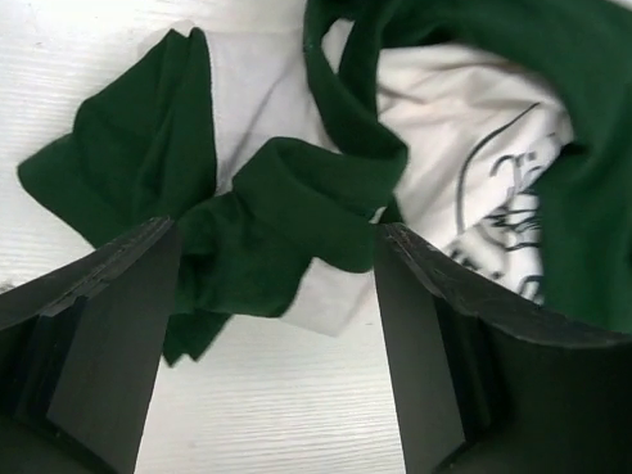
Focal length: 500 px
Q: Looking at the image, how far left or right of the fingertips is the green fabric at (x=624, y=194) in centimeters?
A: right 17.0cm
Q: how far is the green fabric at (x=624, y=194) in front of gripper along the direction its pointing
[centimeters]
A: 6.7cm
